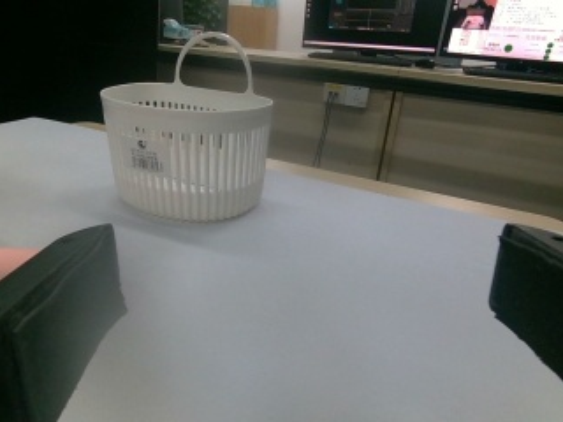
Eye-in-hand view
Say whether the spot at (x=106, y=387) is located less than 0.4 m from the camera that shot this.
yep
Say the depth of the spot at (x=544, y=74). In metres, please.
around 1.44 m
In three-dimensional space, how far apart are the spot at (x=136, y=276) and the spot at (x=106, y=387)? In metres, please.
around 0.09 m
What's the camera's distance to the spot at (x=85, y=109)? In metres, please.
around 1.33 m
